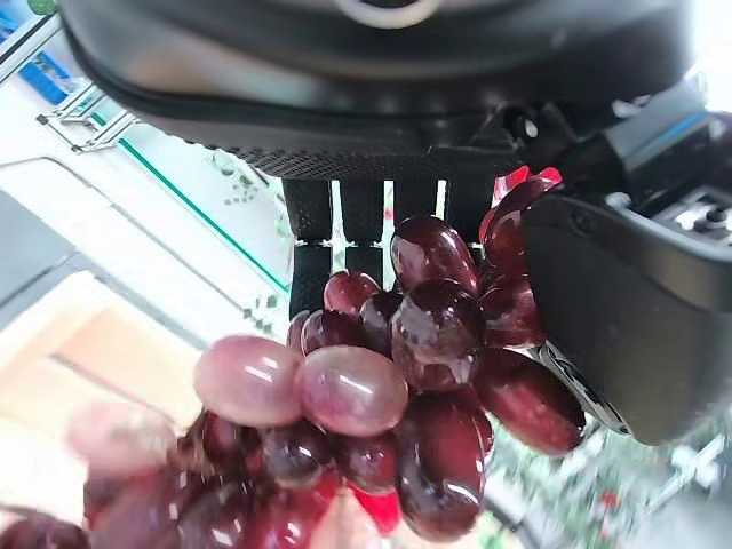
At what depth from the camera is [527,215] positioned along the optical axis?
0.221ft

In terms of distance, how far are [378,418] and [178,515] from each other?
0.06 metres

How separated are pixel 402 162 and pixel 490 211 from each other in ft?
0.14

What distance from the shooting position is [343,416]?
0.239ft

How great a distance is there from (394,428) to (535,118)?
67 mm

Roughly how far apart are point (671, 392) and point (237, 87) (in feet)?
0.28

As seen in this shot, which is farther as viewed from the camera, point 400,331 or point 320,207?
point 320,207

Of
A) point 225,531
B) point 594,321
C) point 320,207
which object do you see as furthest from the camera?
point 320,207

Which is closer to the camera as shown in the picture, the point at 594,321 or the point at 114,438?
the point at 594,321

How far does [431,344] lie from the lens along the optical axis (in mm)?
75

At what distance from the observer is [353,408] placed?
73 mm

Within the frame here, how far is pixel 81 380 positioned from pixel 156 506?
0.27 meters

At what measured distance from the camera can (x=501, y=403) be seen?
0.08 metres

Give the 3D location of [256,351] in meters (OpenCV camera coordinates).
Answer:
(-0.028, 0.015, 0.078)

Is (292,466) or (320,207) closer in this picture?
(292,466)

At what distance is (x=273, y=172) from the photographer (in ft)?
0.31

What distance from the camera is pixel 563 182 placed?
0.06 m

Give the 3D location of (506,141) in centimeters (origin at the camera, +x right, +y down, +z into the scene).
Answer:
(2.2, -2.6, 6.1)

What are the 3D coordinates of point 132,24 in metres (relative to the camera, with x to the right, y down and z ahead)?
(-0.031, -0.032, 0.042)

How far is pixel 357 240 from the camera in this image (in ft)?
0.48

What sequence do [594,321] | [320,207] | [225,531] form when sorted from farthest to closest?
[320,207], [225,531], [594,321]

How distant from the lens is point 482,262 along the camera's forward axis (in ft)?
0.33

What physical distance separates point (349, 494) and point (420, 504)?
0.141ft
